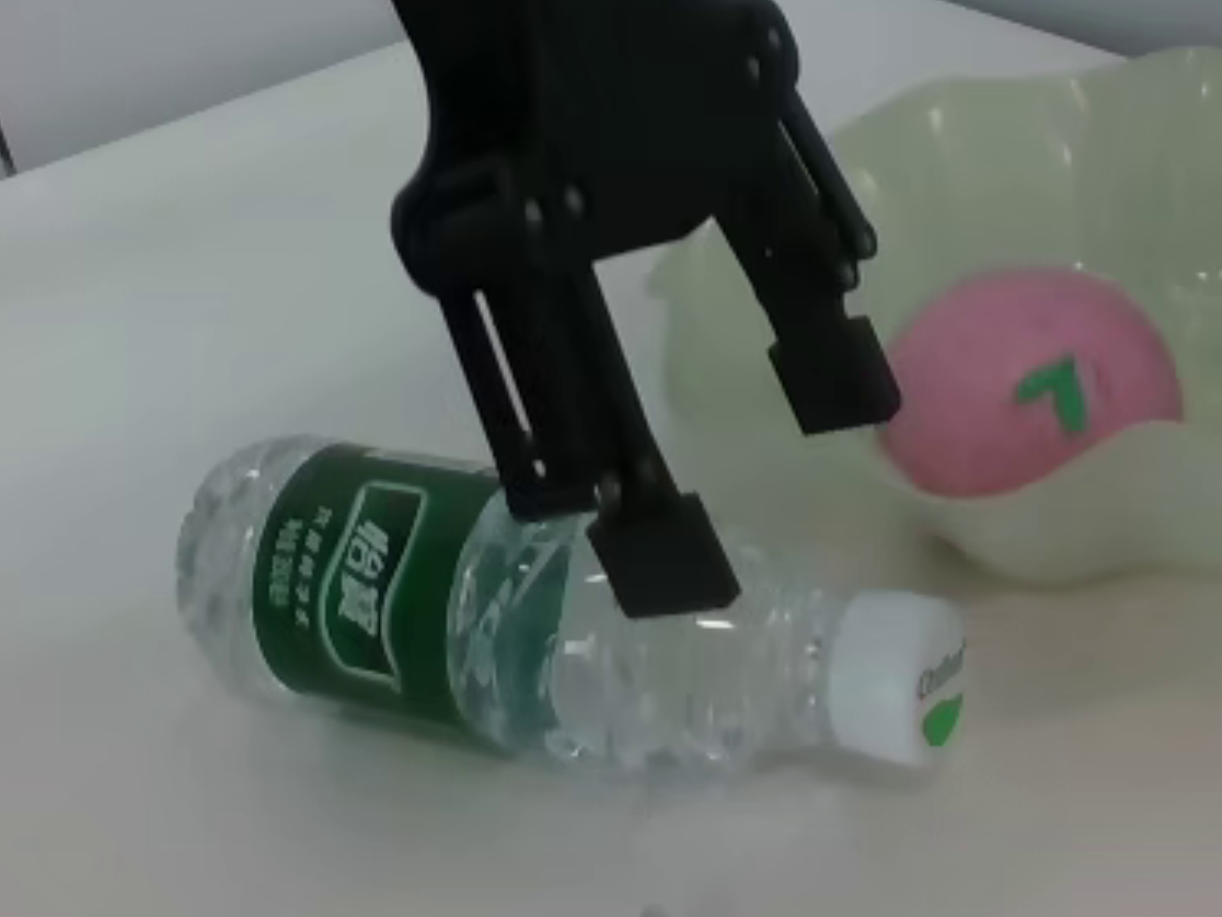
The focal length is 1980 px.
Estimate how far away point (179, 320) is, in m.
0.695
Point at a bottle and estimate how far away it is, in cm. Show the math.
Position in the image: (543, 619)
Endpoints: (177, 540), (960, 714)
Size in the image = sqrt((960 - 177)**2 + (714 - 540)**2) = 802 px
Real size ~ 18.0 cm
Depth = focal length * real size / size in the image = 1980 * 18.0 / 802 = 44.4 cm
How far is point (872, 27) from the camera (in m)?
0.811
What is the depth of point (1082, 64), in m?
0.724
